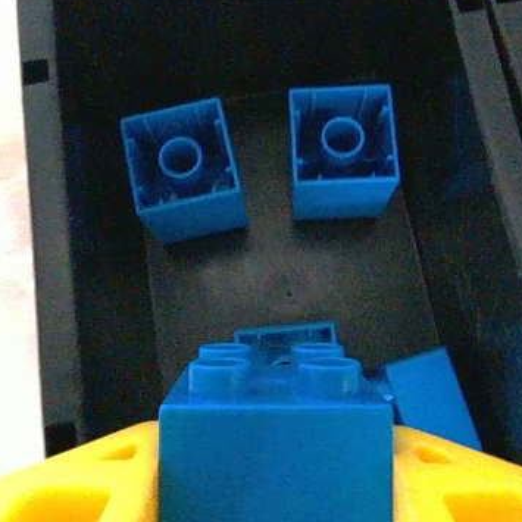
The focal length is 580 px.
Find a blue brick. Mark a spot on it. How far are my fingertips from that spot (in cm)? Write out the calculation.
Where the fingertips would meet: pixel (276, 455), depth ≈ 9.4 cm
Blue brick: pixel (275, 475), depth ≈ 7.4 cm
Forward = object depth − fingertip depth = 7.4 − 9.4 = -2.0 cm
Right of the fingertips ≈ 0.0 cm
Down from the fingertips ≈ -0.5 cm
Distance = √(forward² + right² + down²) = √((-2.0)² + 0.0² + (-0.5)²) = 2.1 cm
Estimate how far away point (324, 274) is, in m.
0.208
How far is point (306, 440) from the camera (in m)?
0.075
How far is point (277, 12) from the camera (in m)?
0.178
